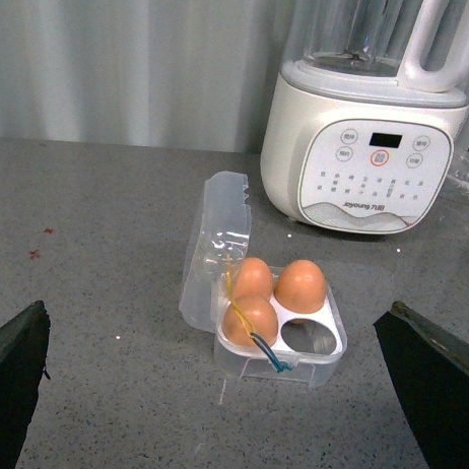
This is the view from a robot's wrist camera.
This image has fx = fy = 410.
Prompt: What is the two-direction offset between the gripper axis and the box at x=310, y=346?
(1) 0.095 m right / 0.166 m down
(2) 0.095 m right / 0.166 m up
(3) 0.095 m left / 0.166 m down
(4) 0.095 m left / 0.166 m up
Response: (1)

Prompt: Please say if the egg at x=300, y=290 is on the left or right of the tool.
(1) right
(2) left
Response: (1)

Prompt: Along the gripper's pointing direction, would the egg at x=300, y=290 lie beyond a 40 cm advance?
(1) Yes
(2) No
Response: (2)

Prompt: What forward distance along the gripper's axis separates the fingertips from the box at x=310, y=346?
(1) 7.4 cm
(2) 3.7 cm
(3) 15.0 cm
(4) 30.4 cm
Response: (3)

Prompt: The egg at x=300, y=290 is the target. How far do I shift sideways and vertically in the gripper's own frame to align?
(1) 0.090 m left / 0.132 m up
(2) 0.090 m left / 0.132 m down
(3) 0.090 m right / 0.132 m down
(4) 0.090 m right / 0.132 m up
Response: (3)

